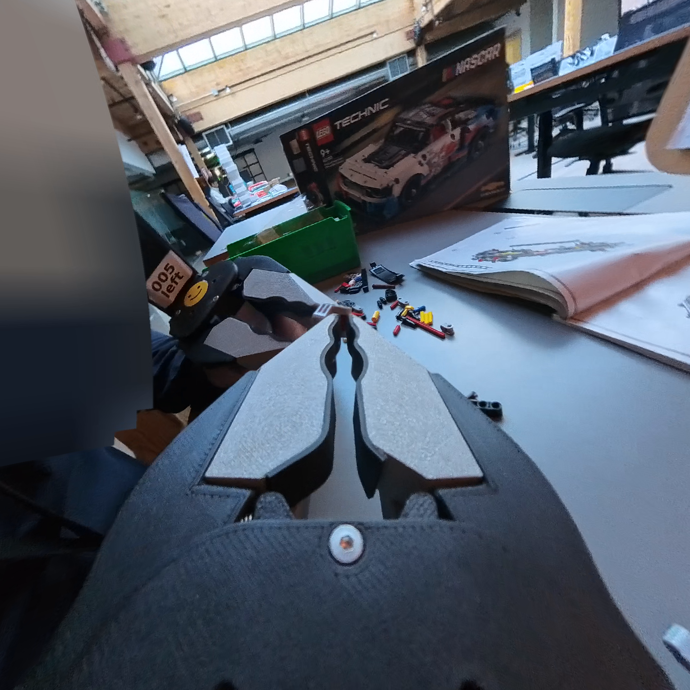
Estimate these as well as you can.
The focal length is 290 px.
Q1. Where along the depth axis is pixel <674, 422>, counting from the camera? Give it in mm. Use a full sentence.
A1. Seen from the camera, pixel <674, 422> lies at a depth of 160 mm.

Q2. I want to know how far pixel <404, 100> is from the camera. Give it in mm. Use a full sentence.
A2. Pixel <404, 100> appears at a camera distance of 569 mm.

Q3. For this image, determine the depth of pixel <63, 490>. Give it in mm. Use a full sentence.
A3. The estimated depth of pixel <63, 490> from the camera is 200 mm.

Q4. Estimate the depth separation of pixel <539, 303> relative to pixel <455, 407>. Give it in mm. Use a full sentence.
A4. The depth offset of pixel <539, 303> relative to pixel <455, 407> is 201 mm.

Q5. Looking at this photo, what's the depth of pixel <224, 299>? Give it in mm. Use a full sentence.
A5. The distance between the lens and pixel <224, 299> is 223 mm.

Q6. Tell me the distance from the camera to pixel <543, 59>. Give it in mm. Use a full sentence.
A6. The picture puts pixel <543, 59> at a depth of 3839 mm.

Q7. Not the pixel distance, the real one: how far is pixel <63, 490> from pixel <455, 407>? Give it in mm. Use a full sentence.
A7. The distance from pixel <63, 490> to pixel <455, 407> is 268 mm.

